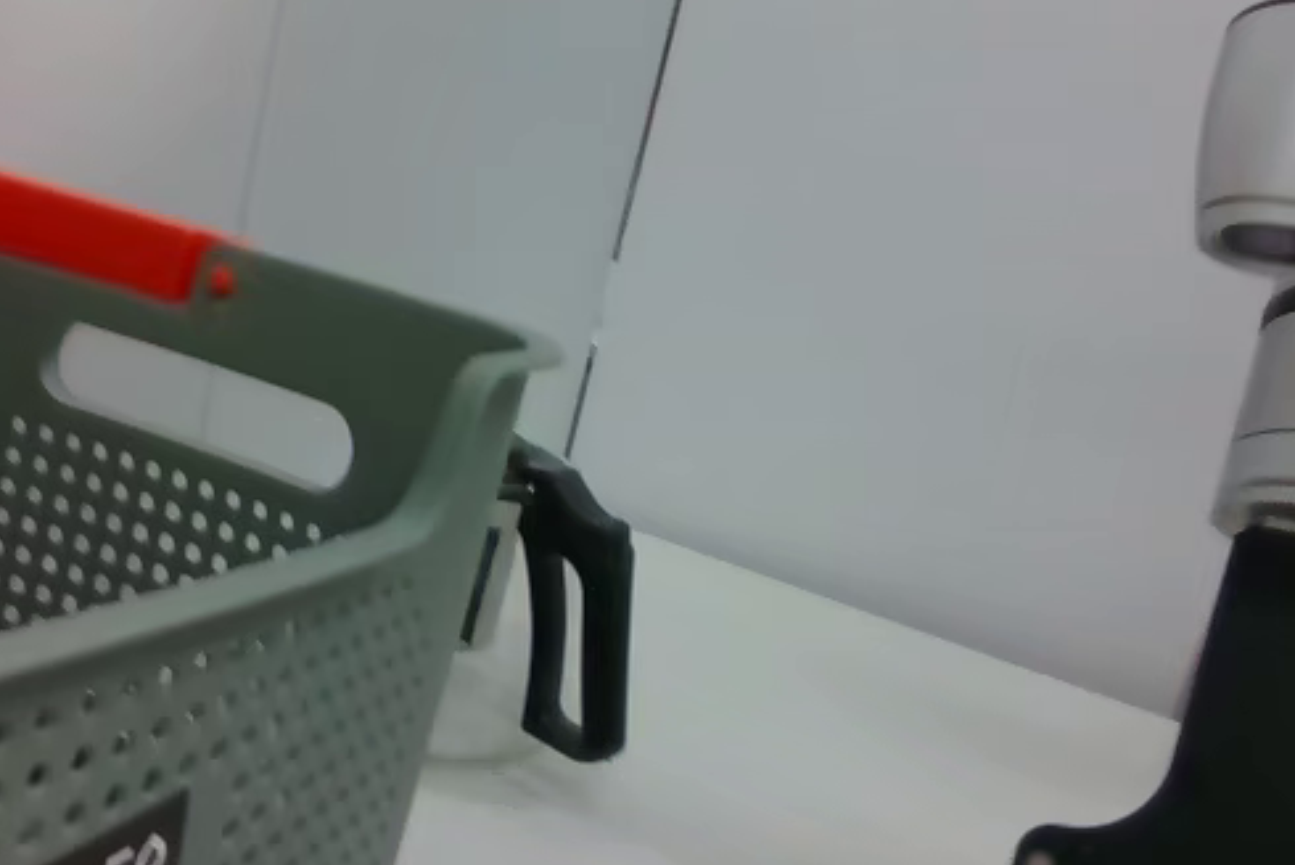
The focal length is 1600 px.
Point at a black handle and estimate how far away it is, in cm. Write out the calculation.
Position in the image: (566, 527)
Endpoints: (566, 463), (586, 761)
Size in the image = √((586 - 566)² + (761 - 463)²) = 299 px
True size ≈ 11.2 cm
Depth = focal length × true size / size in the image = 1600 × 11.2 / 299 = 59.9 cm
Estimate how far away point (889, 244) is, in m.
0.949
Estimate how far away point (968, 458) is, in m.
0.941
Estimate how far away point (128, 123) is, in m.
0.620
